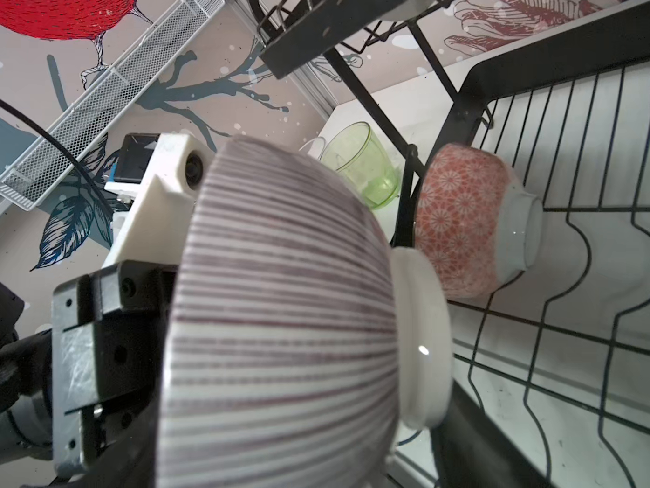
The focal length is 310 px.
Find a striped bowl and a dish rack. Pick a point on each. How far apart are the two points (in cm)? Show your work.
Striped bowl: at (314, 243), depth ≈ 7.2 cm
Dish rack: at (609, 352), depth ≈ 18.1 cm
Gap across the image ≈ 18.6 cm
Depth gap = 18.1 − 7.2 = 10.9 cm
Straight-line distance = √(gap across the image² + depth gap²) = √(18.6² + 10.9²) = 21.6 cm
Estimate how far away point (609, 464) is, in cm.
16.4
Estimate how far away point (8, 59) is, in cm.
49.0
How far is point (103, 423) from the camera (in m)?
0.114
